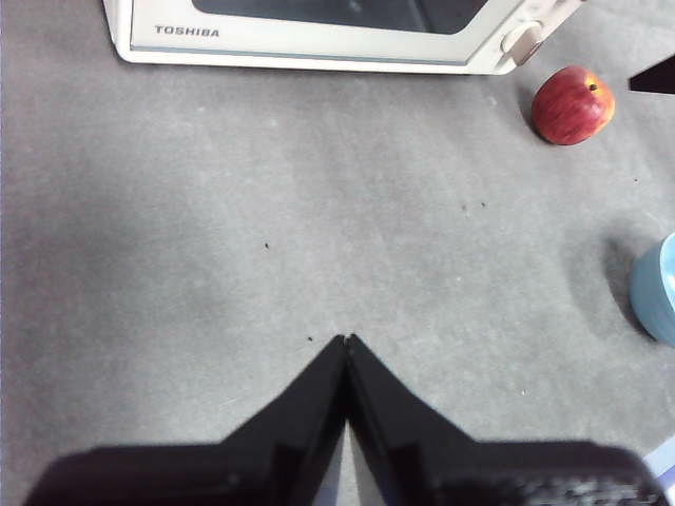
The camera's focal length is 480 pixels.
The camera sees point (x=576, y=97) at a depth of 0.47 metres.
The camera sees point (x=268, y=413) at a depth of 0.09 metres.
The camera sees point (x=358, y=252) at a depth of 0.37 metres.
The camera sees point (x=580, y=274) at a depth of 0.47 metres.
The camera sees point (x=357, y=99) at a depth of 0.43 metres.
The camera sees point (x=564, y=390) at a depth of 0.41 metres.
